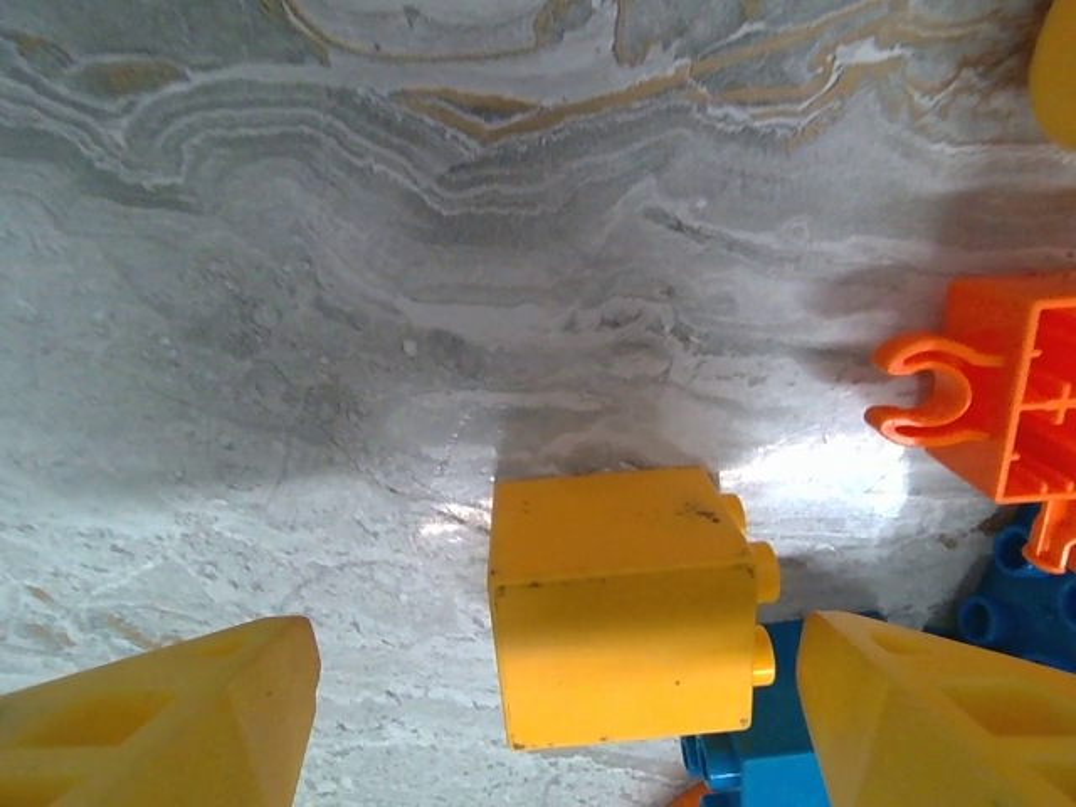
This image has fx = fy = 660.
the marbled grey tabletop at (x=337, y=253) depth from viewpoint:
106 millimetres
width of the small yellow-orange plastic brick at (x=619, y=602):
46 millimetres
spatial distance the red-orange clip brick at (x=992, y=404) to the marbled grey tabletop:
103 millimetres
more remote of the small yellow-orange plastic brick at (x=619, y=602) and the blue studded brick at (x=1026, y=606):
The blue studded brick
